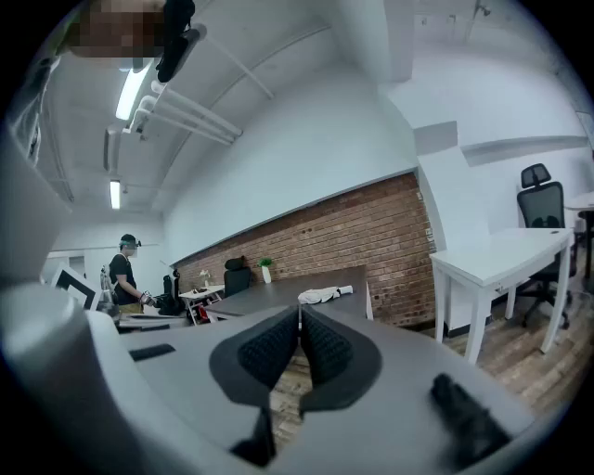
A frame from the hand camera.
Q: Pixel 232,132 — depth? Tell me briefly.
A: 166 cm, roughly.
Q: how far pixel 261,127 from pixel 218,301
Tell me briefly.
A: ~211 cm
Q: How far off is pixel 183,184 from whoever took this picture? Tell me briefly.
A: It's 271 cm away.
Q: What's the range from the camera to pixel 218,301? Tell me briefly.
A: Its depth is about 111 cm.
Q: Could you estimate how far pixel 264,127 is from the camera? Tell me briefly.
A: Somewhere near 153 cm.
